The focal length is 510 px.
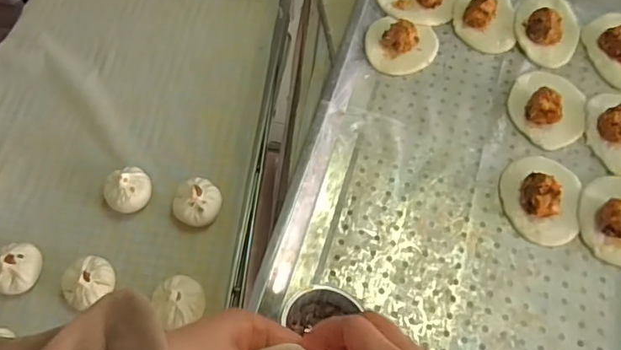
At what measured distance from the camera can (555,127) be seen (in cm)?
61.7

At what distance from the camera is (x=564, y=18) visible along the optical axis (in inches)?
26.01

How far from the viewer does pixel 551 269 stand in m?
0.563

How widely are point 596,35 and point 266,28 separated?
40.7 cm

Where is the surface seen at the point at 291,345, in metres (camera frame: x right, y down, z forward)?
(-0.015, 0.111, 0.353)

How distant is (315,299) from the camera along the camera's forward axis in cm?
50.9

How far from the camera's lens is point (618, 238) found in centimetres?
55.5

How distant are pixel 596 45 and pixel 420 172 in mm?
276

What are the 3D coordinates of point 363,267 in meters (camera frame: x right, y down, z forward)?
(0.051, 0.092, 0.546)

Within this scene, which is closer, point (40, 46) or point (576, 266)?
point (576, 266)

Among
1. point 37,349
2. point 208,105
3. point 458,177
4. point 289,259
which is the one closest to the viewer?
point 37,349

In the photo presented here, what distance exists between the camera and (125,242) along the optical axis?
578 mm

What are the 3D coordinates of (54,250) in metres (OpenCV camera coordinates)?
(-0.298, 0.088, 0.570)

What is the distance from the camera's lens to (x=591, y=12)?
0.665 metres

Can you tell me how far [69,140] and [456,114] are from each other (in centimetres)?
47.4

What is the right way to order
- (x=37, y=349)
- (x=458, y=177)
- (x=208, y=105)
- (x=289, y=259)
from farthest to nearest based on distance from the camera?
1. (x=208, y=105)
2. (x=458, y=177)
3. (x=289, y=259)
4. (x=37, y=349)

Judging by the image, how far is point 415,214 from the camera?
0.571m

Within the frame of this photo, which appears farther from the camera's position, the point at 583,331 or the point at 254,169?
the point at 254,169

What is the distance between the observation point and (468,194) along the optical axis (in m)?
0.583

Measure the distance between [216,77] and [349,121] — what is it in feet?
0.640

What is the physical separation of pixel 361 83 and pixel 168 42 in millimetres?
276

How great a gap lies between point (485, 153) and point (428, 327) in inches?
8.03
